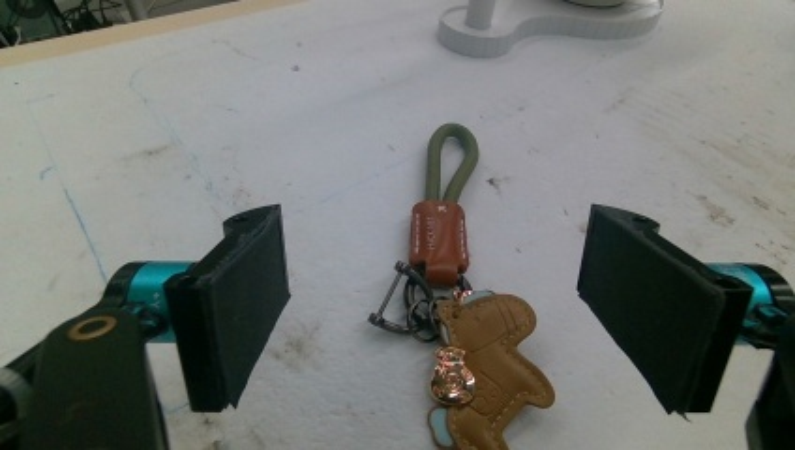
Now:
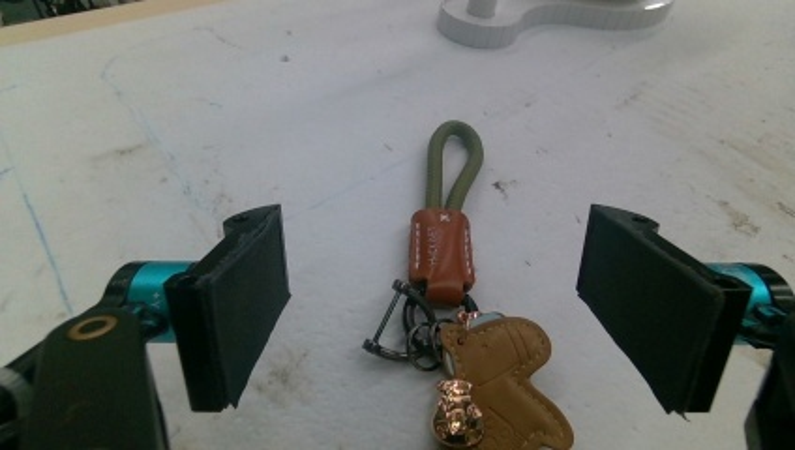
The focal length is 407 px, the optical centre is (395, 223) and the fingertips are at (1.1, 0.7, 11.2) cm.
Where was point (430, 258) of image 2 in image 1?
[429, 244]
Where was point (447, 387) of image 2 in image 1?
[443, 353]
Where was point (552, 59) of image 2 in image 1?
[545, 66]
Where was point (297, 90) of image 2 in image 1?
[307, 97]
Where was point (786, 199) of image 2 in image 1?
[761, 194]
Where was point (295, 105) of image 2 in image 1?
[305, 111]
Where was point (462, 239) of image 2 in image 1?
[458, 227]
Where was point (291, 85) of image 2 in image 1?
[301, 92]
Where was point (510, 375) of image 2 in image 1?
[500, 344]
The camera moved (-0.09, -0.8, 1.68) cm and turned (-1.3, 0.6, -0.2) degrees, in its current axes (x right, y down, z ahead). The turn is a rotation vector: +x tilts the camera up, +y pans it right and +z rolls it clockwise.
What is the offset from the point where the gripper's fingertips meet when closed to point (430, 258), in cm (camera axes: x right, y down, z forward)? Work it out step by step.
In image 1: (429, 244)
Lens distortion: small
Without the rotation = (429, 244) rotated by (1.3, -0.6, 0.2) degrees = (425, 235)
Disparity in y = 235 − 258 = -23 px
Pixels from centre = 235 − 223 = 12 px
Depth = (focal length × move down − pixels from centre × move ahead) ÷ disparity = (407 × (-0.8) − 12 × 1.68) ÷ (-23) = (-325.6 − 20.16) ÷ (-23) = -345.76 ÷ (-23) = 15.0 cm
Right of the camera = (x − centre x) × depth ÷ focal length = (430 − 395) × 15.0 ÷ 407 = 1.3 cm
Down from the camera = (y − centre y) × depth ÷ focal length = (258 − 223) × 15.0 ÷ 407 = 1.3 cm
Offset = (right, down, depth) − fingertips = (1.3, 1.3, 15.0) − (1.1, 0.7, 11.2) = (0.2, 0.6, 3.8) cm
Is that point where the fingertips would close? no
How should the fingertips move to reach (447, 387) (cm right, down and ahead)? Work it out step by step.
In image 1: (443, 353)
Lens distortion: small
Without the rotation = (443, 353) rotated by (1.3, -0.6, 0.2) degrees = (438, 343)
Disparity in y = 343 − 387 = -44 px
Pixels from centre = 343 − 223 = 120 px
Depth = (focal length × move down − pixels from centre × move ahead) ÷ disparity = (407 × (-0.8) − 120 × 1.68) ÷ (-44) = (-325.6 − 201.6) ÷ (-44) = -527.2 ÷ (-44) = 12.0 cm
Right of the camera = (x − centre x) × depth ÷ focal length = (447 − 395) × 12.0 ÷ 407 = 1.5 cm
Down from the camera = (y − centre y) × depth ÷ focal length = (387 − 223) × 12.0 ÷ 407 = 4.8 cm
Offset = (right, down, depth) − fingertips = (1.5, 4.8, 12.0) − (1.1, 0.7, 11.2) = (0.4, 4.1, 0.8) cm
Is that point where the fingertips would close? no
